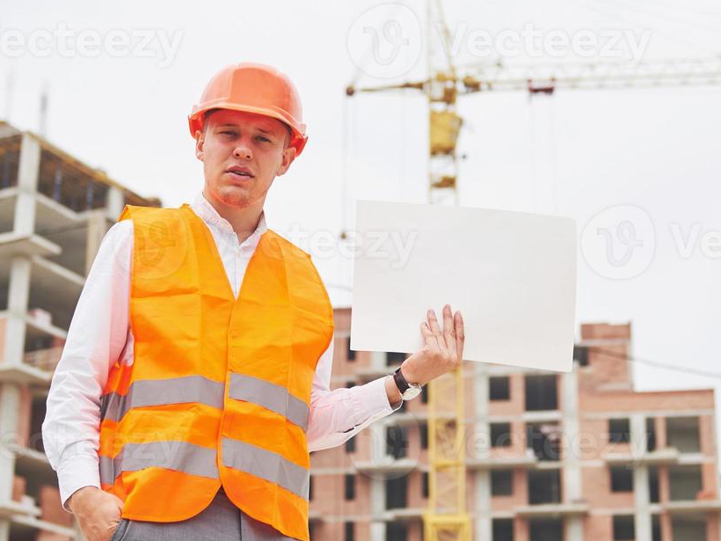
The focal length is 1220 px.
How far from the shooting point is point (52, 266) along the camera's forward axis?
4799 centimetres

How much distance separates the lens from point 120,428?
8.29ft

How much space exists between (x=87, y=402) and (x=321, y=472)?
2147 inches

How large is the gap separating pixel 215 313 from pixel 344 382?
55.4 meters

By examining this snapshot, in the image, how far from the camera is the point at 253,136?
2.71 meters

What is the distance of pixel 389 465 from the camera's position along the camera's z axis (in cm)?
5695

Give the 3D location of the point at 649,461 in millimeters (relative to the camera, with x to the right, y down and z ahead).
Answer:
(12727, 8420, 53128)

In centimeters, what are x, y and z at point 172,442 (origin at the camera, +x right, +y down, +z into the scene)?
(-37, 34, 242)

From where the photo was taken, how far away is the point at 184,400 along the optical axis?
248cm

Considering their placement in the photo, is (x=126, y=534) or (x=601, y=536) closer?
(x=126, y=534)

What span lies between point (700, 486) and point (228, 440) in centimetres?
5487

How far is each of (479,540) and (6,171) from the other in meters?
25.6

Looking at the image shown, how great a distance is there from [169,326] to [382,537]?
54501 millimetres

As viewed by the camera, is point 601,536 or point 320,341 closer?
point 320,341

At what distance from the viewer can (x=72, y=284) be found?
162ft

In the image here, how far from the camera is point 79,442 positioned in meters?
2.48

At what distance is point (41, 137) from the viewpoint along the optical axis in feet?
162

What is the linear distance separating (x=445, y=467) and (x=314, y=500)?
8.56 meters

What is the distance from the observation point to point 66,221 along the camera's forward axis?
162ft

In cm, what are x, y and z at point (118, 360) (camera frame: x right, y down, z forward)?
(-51, 19, 261)

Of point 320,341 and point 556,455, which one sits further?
point 556,455
